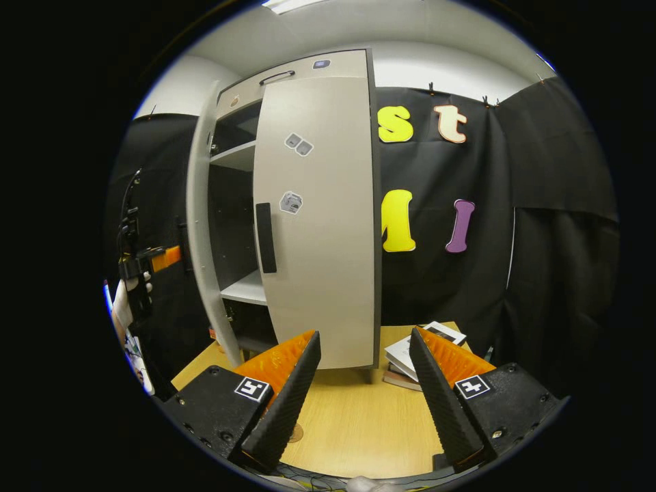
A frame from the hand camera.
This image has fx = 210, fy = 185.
[request] Is point 334,383 less than 0.2 meters out from the lens? True or false?
[reply] false
[request] Find the distance between point 230,276 and the camera. [m] Tell me briefly.
[reply] 0.656 meters or so.
[request] Tell me the distance from the camera to point 304,279. [m] Tell me briefly.
[reply] Approximately 0.428 meters.
[request] How far away does point 388,335 sit from the point where this was shot? [m] Tell me briefly.
[reply] Depth: 0.735 meters.
[request] Please tell me the depth of point 316,121 as seen from the camera. [m] Tell me briefly.
[reply] Looks like 0.358 meters.
[request] Answer this for the image: point 228,210 closer to the camera than point 294,219? True or false?
[reply] false
[request] Checking: how far is point 316,121 from point 294,219? [m] Tell me briefly.
[reply] 0.249 meters or so.
